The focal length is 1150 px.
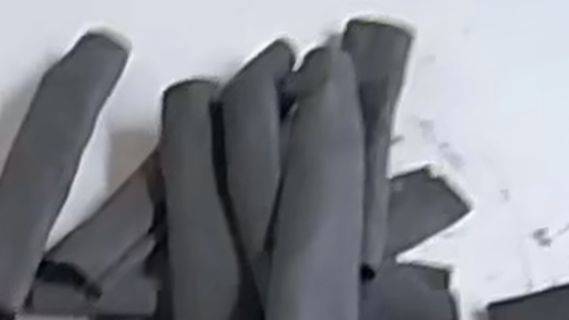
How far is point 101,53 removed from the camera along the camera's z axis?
0.61 metres

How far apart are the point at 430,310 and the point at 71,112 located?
7.91 inches

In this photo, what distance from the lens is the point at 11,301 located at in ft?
1.62

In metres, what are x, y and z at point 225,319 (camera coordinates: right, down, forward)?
(-0.025, 0.067, 0.486)

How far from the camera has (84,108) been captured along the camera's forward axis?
57.7cm

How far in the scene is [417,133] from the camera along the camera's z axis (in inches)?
23.93

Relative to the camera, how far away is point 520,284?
0.55m

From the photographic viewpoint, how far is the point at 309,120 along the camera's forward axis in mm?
556

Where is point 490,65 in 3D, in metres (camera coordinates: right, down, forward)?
(0.116, -0.054, 0.659)

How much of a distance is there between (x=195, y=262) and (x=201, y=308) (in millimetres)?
25

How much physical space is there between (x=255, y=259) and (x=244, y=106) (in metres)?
0.09

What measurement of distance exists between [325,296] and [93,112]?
0.558 ft

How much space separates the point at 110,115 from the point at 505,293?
21.8cm

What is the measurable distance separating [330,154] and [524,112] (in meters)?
0.14

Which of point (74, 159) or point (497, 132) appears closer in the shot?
point (74, 159)

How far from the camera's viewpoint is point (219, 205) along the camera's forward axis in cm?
52.4

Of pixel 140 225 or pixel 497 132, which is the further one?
pixel 497 132

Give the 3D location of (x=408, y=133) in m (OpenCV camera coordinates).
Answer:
(0.064, -0.014, 0.606)

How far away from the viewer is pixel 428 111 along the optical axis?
0.62 meters

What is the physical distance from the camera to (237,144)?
1.788 ft

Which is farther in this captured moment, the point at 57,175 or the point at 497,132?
the point at 497,132
